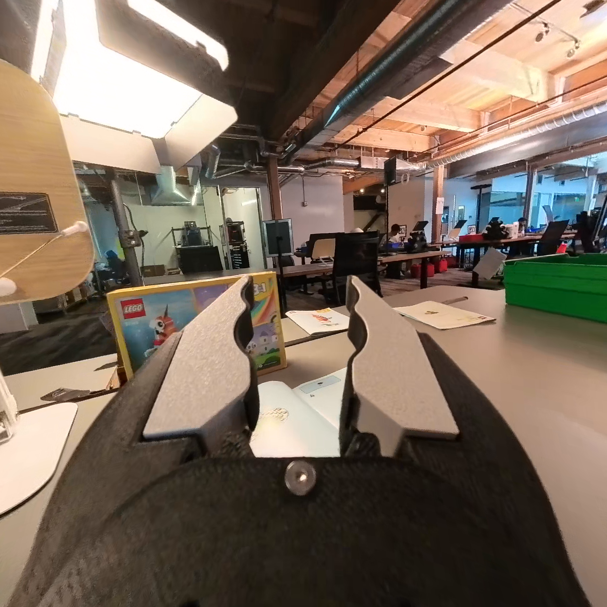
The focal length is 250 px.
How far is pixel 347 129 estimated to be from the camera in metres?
4.906

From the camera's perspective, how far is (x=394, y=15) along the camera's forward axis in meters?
2.886

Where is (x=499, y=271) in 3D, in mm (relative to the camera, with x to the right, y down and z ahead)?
(3015, -492, 3908)

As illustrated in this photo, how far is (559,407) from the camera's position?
25.2 cm

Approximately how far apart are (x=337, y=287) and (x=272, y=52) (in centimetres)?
335.5

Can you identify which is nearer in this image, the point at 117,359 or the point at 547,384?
the point at 547,384

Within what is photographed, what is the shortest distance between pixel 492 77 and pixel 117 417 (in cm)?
568.4

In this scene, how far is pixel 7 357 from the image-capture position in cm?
273.7

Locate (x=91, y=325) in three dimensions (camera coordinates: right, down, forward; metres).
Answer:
(-3.116, 0.323, 3.749)

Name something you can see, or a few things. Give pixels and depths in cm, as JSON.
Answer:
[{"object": "grey table", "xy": [525, 394], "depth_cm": 27.8}, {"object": "yellow lego box", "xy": [148, 328], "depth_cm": 28.7}, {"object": "open instruction booklet", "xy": [295, 417], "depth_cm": 23.5}]

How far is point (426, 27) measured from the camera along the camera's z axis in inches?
87.50

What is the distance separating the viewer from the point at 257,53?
3020 millimetres

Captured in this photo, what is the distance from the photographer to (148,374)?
0.076m

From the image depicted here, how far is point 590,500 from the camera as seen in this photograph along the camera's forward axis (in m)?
0.167

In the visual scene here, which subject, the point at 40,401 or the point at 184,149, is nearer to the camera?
the point at 40,401

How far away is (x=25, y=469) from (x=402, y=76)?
3.816 meters

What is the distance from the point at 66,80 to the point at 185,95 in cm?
13.6

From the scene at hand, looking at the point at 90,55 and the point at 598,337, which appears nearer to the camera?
the point at 90,55
